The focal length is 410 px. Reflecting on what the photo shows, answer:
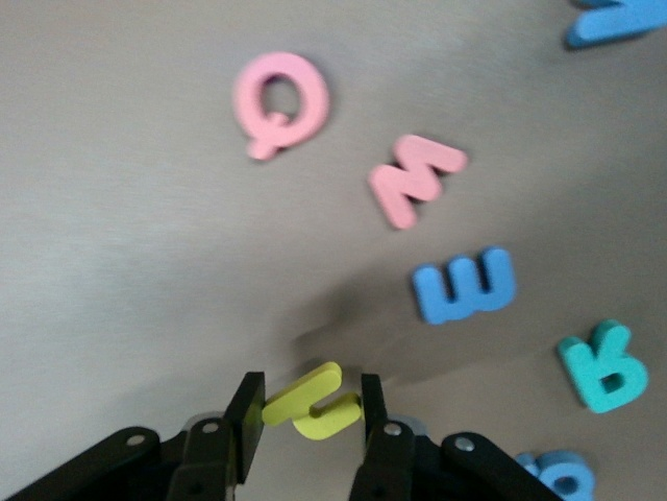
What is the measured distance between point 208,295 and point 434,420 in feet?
0.366

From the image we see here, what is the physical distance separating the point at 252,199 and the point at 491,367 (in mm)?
122

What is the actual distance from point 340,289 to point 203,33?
4.33 inches

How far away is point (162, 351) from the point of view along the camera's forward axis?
17.6 cm

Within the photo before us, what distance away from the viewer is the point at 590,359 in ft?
0.527

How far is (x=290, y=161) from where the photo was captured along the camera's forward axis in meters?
0.157

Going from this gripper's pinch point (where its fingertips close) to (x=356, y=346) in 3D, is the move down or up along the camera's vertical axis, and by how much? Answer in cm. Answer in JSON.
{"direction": "up", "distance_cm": 2.4}

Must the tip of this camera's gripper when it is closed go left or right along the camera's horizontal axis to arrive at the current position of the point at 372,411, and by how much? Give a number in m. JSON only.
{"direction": "right", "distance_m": 0.022}

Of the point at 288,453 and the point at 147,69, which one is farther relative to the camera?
the point at 288,453

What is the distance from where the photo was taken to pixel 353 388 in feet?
0.576

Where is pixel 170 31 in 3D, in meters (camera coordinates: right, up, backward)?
(-0.062, 0.083, -0.149)

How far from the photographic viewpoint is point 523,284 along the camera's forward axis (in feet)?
0.535

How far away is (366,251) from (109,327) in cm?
11.6

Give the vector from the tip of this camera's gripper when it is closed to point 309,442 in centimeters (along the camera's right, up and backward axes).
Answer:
(-0.2, -2.2, -1.8)

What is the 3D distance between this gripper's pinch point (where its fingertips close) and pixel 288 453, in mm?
37

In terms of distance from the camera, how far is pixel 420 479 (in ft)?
0.346

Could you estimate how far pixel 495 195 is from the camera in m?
0.156

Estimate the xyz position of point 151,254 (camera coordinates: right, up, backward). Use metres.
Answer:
(-0.077, 0.000, -0.167)

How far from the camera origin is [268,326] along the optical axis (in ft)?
0.562

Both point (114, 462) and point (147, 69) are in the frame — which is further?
point (147, 69)

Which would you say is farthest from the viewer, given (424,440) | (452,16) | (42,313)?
(42,313)

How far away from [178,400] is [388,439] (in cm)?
11.1

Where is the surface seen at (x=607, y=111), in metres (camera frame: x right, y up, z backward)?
(0.100, 0.053, -0.148)

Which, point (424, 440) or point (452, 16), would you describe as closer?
point (424, 440)

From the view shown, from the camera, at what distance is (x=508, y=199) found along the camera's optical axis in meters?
0.156

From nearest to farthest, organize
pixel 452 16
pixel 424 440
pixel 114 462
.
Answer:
1. pixel 114 462
2. pixel 424 440
3. pixel 452 16

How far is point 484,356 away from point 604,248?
64 mm
